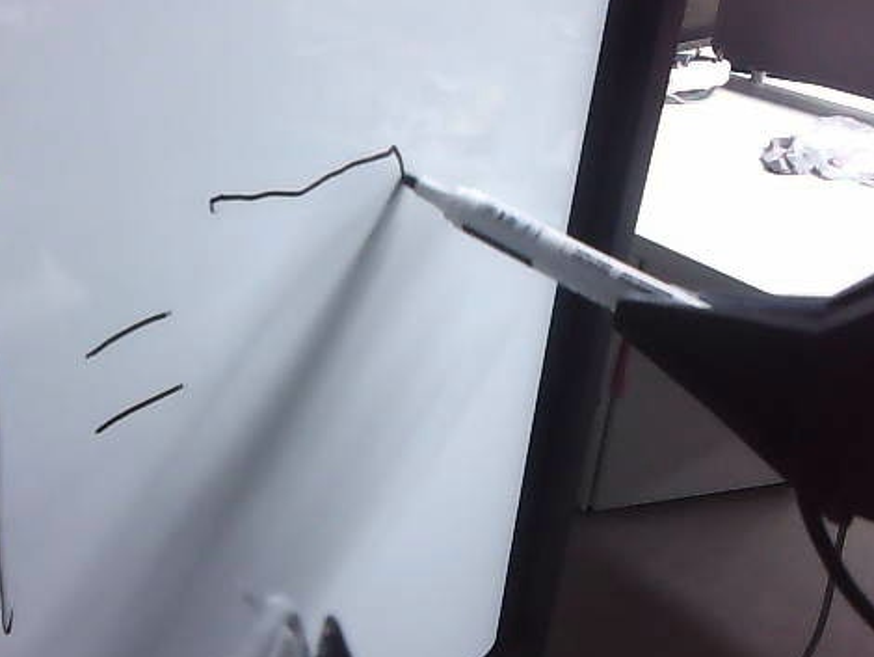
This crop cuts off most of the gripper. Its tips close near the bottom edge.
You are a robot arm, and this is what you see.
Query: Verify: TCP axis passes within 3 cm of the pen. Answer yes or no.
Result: No
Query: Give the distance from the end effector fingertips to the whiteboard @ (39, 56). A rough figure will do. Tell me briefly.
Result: About 16 cm straight-line.
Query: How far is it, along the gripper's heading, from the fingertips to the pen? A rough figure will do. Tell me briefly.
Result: Roughly 18 cm ahead of the tips.
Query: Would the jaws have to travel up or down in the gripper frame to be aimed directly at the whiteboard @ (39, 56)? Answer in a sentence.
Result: It's up.
